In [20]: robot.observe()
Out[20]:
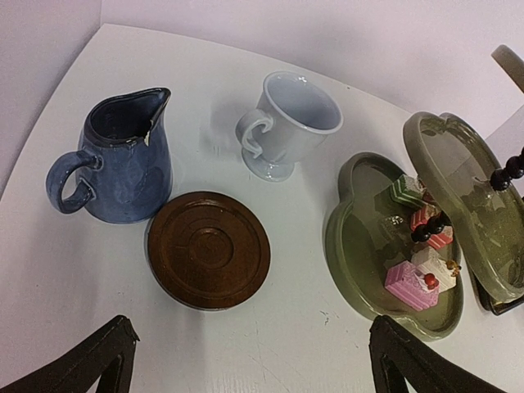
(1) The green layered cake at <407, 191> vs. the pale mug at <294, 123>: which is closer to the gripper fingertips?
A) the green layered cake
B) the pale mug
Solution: B
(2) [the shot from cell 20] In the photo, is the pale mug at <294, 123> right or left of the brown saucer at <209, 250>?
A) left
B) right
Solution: B
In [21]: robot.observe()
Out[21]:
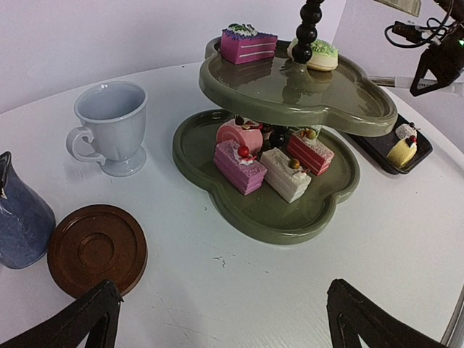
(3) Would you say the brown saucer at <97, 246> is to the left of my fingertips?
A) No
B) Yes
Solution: B
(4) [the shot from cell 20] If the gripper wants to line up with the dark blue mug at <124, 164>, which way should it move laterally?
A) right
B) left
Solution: B
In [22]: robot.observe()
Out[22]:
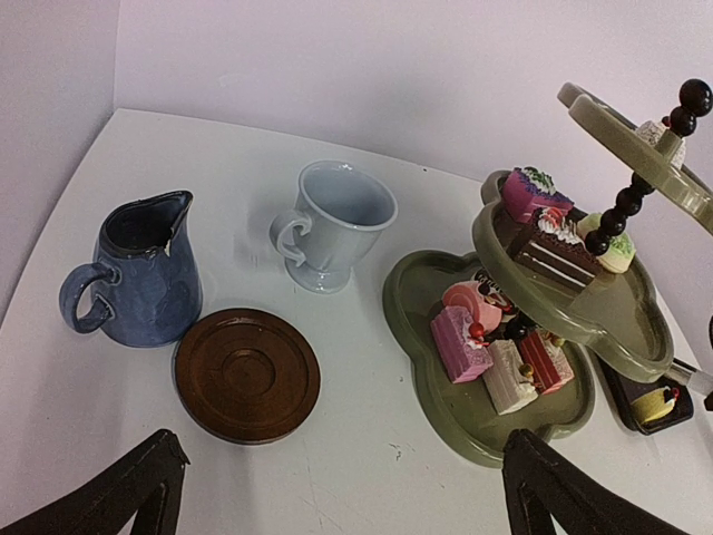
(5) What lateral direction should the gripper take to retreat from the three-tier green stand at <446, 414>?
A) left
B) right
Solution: A
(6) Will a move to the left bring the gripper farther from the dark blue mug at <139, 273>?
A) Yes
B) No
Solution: B
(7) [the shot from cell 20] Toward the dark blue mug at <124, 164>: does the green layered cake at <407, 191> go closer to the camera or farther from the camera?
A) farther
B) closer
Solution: B
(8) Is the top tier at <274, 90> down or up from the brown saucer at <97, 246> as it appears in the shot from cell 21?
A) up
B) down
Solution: A
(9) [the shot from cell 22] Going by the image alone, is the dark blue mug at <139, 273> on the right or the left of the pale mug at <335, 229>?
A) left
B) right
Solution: A
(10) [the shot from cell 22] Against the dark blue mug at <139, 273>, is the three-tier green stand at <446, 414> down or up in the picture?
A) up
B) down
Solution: B
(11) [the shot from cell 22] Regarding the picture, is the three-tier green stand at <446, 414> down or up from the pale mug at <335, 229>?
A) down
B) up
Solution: A
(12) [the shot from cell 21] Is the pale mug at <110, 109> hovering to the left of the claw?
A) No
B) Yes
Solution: B
